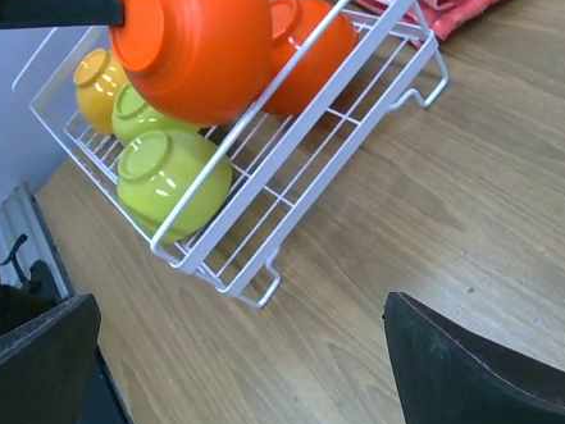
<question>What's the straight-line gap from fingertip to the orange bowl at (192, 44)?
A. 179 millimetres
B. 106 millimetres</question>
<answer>A</answer>
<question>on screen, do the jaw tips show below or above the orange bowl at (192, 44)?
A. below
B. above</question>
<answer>A</answer>
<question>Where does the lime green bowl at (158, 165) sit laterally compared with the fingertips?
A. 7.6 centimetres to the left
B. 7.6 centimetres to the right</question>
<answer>A</answer>
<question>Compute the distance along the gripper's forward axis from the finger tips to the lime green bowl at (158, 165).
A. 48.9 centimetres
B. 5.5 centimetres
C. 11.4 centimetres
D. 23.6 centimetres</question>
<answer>D</answer>
